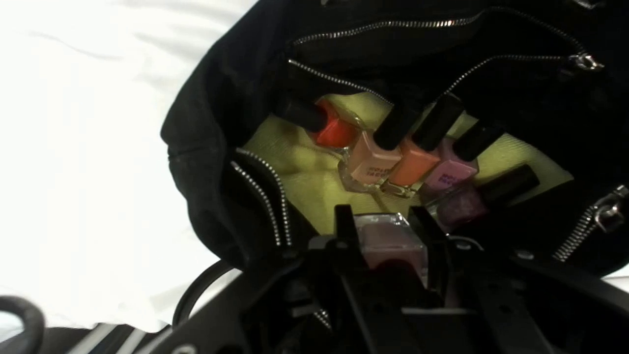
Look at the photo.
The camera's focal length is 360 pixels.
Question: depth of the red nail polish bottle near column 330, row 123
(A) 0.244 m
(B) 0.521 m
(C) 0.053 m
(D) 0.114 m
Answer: A

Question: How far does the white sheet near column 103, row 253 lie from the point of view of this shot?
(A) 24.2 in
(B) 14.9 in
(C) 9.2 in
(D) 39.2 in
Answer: B

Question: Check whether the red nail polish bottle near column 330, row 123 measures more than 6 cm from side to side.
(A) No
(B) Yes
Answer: A

